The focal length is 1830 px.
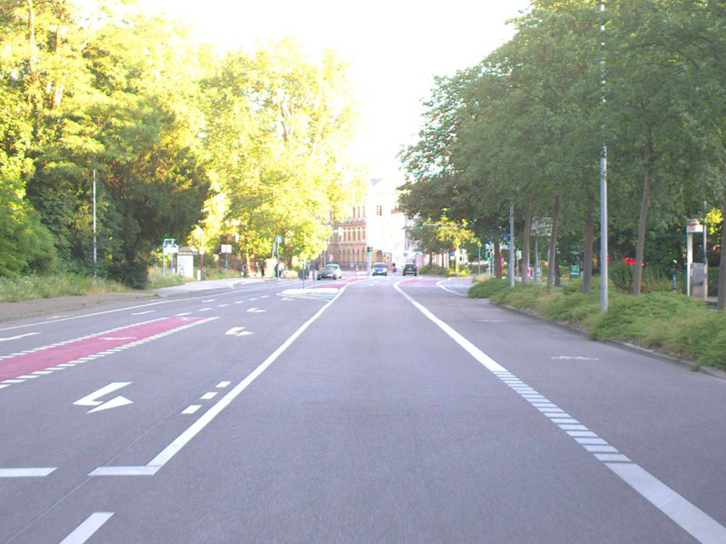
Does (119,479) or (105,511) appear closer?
(105,511)

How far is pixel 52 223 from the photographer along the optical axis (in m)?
77.2

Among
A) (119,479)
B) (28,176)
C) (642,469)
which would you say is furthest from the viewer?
(28,176)

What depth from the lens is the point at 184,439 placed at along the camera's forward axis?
15.6 m

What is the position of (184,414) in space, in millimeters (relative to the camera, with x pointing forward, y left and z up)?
(18165, 1771, -1398)

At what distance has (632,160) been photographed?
134 ft

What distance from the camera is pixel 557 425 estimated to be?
17348 mm

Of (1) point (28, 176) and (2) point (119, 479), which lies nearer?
(2) point (119, 479)

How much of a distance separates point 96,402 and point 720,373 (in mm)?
10672

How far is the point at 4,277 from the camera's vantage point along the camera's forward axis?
253ft

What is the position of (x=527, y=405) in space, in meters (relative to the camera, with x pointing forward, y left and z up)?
(19.84, -1.78, -1.44)

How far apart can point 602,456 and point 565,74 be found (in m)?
34.8

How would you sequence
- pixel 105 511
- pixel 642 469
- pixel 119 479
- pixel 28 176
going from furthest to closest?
pixel 28 176
pixel 642 469
pixel 119 479
pixel 105 511

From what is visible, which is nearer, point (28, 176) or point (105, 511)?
point (105, 511)

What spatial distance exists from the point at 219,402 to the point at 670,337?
15.2 meters

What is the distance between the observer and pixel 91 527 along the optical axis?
10.4 metres

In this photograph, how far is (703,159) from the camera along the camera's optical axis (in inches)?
1528

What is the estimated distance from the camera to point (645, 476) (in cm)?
1323

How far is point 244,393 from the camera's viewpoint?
810 inches

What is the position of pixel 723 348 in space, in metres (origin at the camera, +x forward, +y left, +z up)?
(27.94, -5.53, -1.17)

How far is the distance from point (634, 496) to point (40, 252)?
2674 inches

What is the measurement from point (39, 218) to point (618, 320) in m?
43.3

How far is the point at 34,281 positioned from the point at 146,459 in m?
62.2
